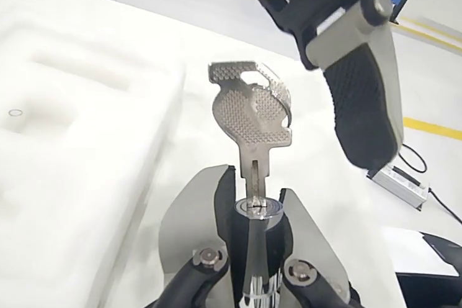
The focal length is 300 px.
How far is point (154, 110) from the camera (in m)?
0.306
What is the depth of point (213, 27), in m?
1.748
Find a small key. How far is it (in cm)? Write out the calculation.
Position in the image: (250, 111)
Edges: (227, 135), (290, 128)
Apparent size = sqrt((290 - 227)^2 + (135 - 128)^2) = 63 px
Physical size: about 2.4 cm
Distance from the camera = focal length * physical size / apparent size = 300 * 2.4 / 63 = 11.4 cm
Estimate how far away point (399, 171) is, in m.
1.330
